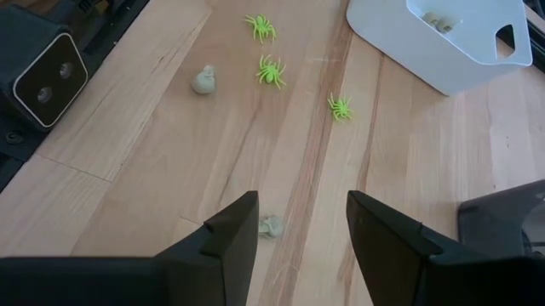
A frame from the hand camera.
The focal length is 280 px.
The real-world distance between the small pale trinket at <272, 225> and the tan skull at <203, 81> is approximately 12 cm.
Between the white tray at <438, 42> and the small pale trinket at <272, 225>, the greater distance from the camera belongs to the white tray.
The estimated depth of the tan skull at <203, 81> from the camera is 21 cm.
